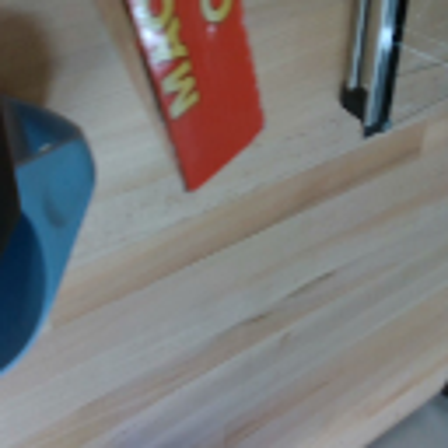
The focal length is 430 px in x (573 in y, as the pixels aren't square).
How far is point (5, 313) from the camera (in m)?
0.239
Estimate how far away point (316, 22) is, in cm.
35.4
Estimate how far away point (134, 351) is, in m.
0.396
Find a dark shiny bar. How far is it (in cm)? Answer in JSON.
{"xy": [376, 61], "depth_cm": 34.8}
